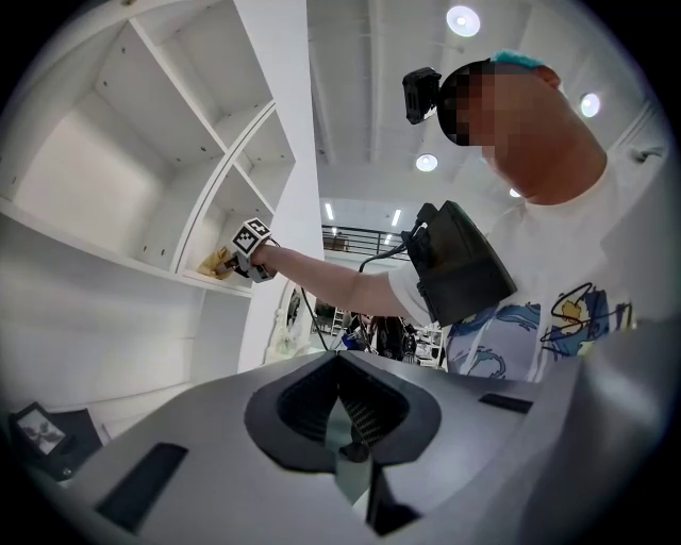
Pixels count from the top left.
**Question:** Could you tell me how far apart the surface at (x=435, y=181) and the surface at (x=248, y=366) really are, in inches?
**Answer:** 224.3 inches

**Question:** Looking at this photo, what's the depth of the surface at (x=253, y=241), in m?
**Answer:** 0.367 metres

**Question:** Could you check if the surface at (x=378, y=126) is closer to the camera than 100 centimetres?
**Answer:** no

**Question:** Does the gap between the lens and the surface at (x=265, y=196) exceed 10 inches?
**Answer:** yes

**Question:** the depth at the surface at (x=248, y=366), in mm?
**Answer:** 893 millimetres

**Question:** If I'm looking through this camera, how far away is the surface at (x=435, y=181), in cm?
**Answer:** 398.2 centimetres

